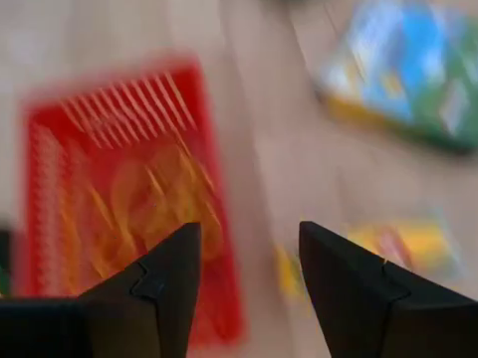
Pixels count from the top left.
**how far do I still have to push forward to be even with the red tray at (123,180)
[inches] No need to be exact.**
about 5 inches

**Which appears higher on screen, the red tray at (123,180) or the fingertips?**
the red tray at (123,180)

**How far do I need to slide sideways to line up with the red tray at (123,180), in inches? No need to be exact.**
3 inches left

